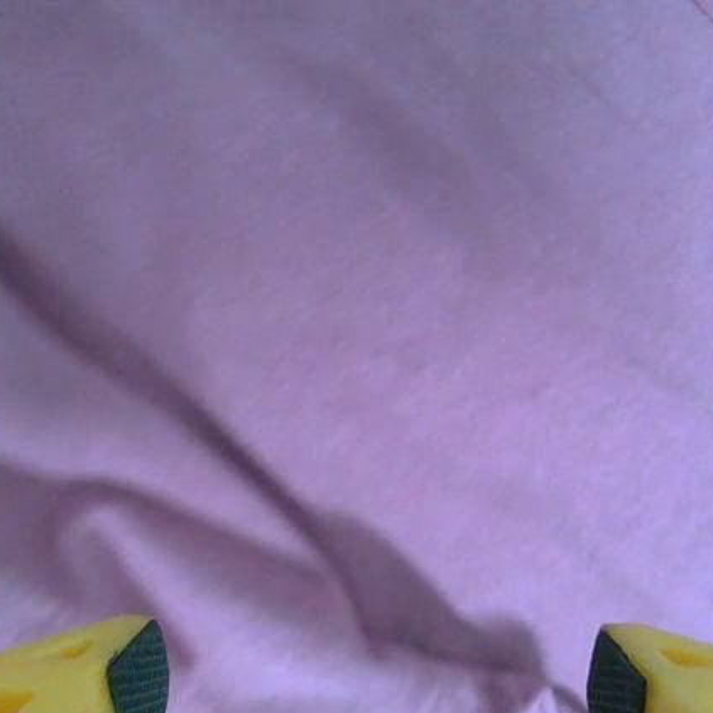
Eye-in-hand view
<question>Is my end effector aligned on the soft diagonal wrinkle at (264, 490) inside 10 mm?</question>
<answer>No</answer>
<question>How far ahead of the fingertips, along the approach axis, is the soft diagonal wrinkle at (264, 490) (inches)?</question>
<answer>~2 in</answer>
